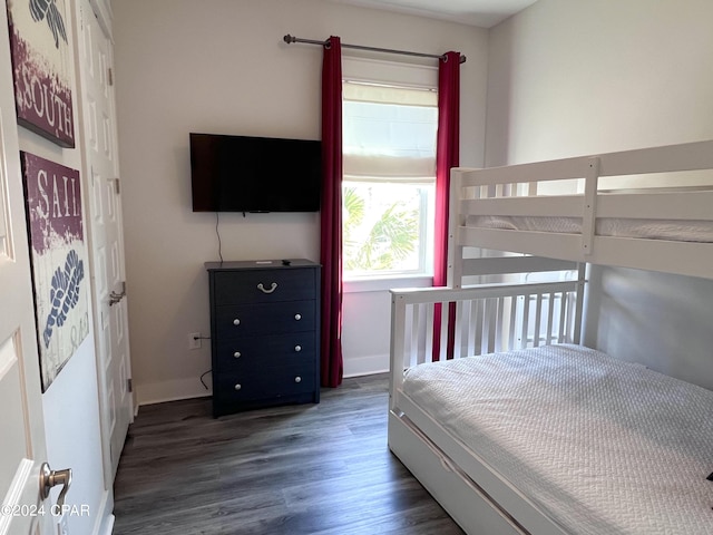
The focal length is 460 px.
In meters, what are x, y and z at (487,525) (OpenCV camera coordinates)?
(0.48, 0.95, 1.68)

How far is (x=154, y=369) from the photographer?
3.05 meters

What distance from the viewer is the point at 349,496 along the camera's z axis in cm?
209

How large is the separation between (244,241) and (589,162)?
221 centimetres

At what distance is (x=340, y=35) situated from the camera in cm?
319

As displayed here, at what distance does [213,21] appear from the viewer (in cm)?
291

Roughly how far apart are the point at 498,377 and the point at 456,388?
0.83 ft

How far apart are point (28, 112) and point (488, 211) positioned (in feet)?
5.84

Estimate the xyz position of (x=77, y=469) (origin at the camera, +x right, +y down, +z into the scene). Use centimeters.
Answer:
(-90, 65, 146)

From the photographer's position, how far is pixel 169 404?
3035 millimetres

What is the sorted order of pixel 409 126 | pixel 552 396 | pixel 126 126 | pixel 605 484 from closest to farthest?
1. pixel 605 484
2. pixel 552 396
3. pixel 126 126
4. pixel 409 126

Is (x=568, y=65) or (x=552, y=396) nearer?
(x=552, y=396)

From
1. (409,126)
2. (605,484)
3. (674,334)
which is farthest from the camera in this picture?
(409,126)

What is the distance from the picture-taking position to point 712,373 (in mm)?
2178

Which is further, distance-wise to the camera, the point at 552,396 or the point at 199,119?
the point at 199,119

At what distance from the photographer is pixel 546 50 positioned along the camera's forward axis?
122 inches

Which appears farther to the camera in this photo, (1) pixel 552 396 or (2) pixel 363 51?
(2) pixel 363 51

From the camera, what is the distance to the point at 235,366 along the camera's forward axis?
111 inches

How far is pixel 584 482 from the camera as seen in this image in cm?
135

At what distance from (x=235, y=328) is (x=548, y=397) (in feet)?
5.86

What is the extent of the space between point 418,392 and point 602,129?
1.93m

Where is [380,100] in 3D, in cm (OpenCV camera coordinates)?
(18, -123, 336)

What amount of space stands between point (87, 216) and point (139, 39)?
1638 mm
